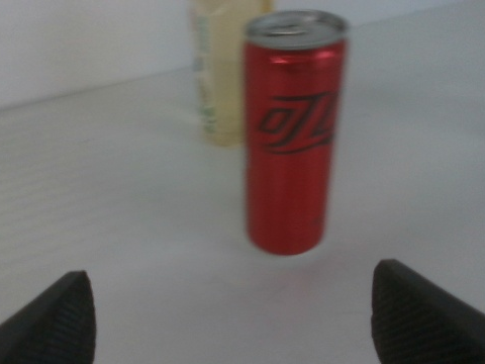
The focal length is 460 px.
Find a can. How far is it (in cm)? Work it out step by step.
Position in the image: (295, 131)
Edge pixels: (246, 130), (335, 134)
Span in the image = √((335 - 246)² + (134 - 130)²) = 89 px
Physical span ≈ 4.9 cm
Depth = focal length · physical span / span in the image = 460 · 4.9 / 89 = 25.3 cm
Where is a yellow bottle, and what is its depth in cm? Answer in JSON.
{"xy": [220, 82], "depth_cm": 38.9}
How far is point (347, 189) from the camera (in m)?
0.37
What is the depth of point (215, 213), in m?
0.36
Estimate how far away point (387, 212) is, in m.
0.34
